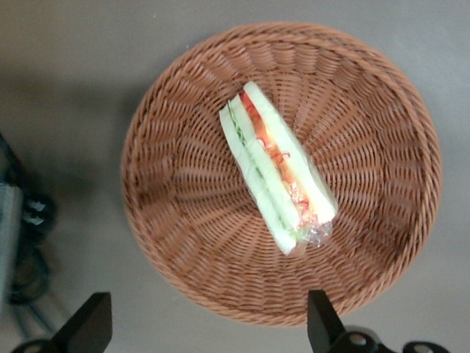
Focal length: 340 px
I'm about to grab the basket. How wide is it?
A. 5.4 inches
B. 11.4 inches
B
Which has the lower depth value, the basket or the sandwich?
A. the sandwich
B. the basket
A
